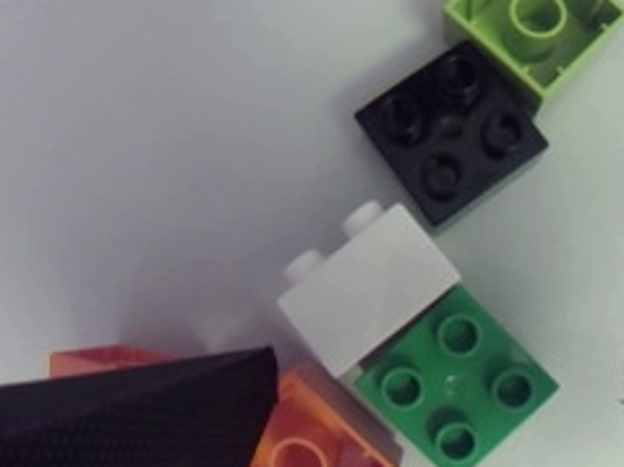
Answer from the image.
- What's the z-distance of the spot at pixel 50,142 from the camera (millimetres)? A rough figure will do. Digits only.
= 170
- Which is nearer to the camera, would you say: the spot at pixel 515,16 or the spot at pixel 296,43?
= spot at pixel 515,16
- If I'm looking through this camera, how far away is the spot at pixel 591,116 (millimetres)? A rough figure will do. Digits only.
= 136
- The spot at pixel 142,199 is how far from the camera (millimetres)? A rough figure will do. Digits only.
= 161
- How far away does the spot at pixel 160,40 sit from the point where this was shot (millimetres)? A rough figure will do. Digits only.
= 165
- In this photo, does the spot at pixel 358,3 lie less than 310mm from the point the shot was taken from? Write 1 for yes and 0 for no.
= 1
